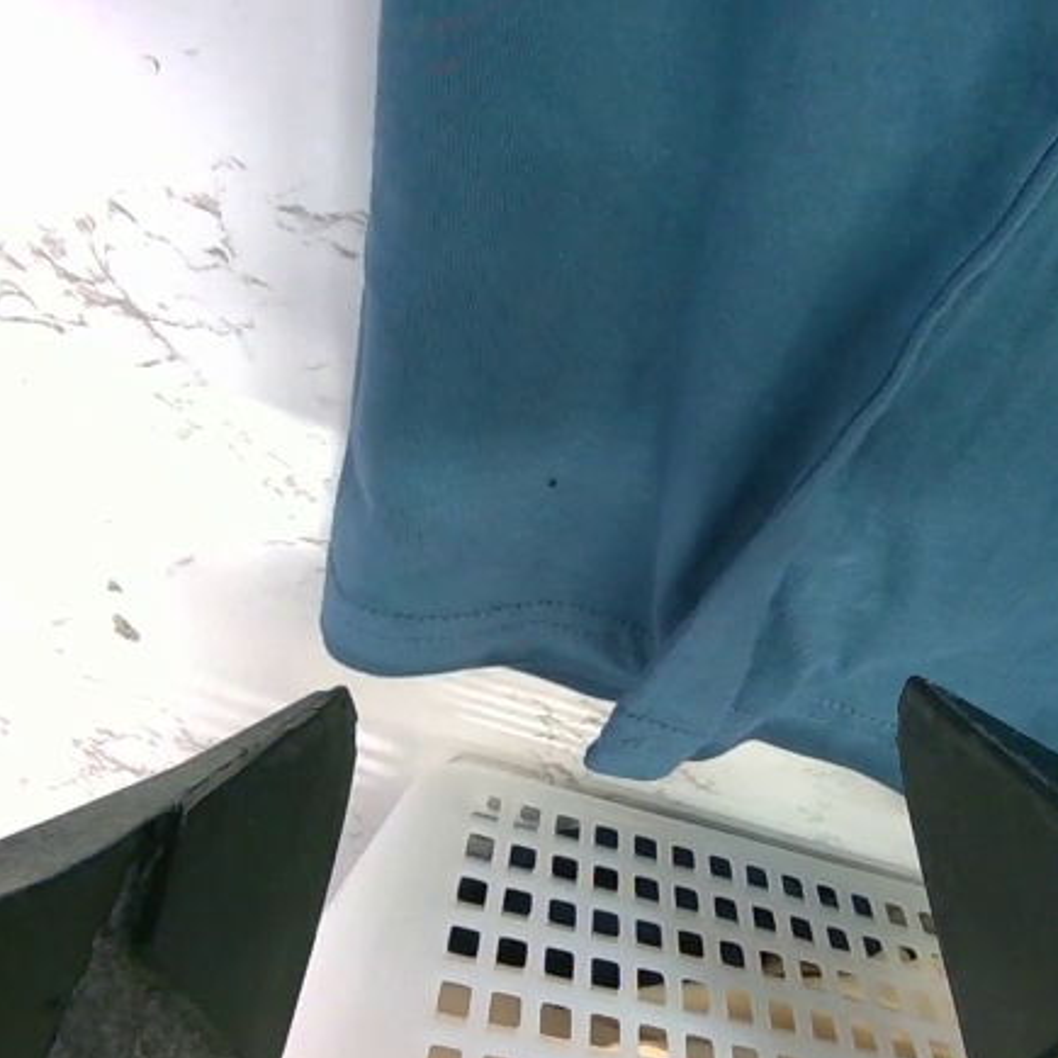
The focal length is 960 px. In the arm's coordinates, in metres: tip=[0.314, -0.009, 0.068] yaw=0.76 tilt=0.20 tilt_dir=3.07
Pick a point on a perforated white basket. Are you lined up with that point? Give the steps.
Perforated white basket: pixel (560, 976)
Where the gripper would land: (657, 514)
Error right in the image ~ -0.013 m
Error up in the image ~ -0.084 m
Image right, in the arm's axes = (cos(yaw), sin(yaw)) = (cos(0.76), sin(0.76)) = (0.725, 0.689)
Image up, in the arm's axes = (-sin(yaw), cos(yaw)) = (-0.689, 0.725)
Move = error right * image right + error up * image up = -0.013 * (0.725, 0.689) + (-0.084) * (-0.689, 0.725) = (0.048, -0.070) m
New position = tip + move = (0.314, -0.009) + (0.048, -0.070) = (0.362, -0.079) m
Distance to move = sqrt(0.048**2 + (-0.070)**2) = 0.085 m
Lined up (within 0.02 m)? 0.085 >= 0.02, so no
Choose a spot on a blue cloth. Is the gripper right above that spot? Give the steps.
Blue cloth: pixel (830, 349)
Where the gripper would land: (657, 514)
Error right in the image ~ 0.029 m
Error up in the image ~ 0.036 m
Image right, in the arm's axes = (cos(yaw), sin(yaw)) = (cos(0.76), sin(0.76)) = (0.725, 0.689)
Image up, in the arm's axes = (-sin(yaw), cos(yaw)) = (-0.689, 0.725)
Move = error right * image right + error up * image up = 0.029 * (0.725, 0.689) + 0.036 * (-0.689, 0.725) = (-0.004, 0.046) m
New position = tip + move = (0.314, -0.009) + (-0.004, 0.046) = (0.310, 0.037) m
Distance to move = sqrt((-0.004)**2 + 0.046**2) = 0.046 m
Lined up (within 0.02 m)? 0.046 >= 0.02, so no
